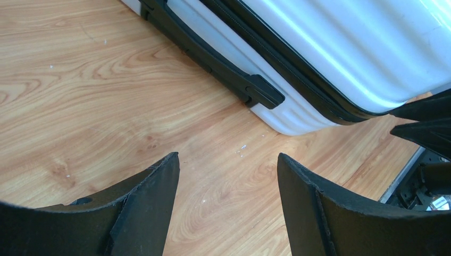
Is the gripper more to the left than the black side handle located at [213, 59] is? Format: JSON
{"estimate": false}
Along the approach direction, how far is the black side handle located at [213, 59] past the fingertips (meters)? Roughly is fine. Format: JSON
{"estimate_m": 0.13}
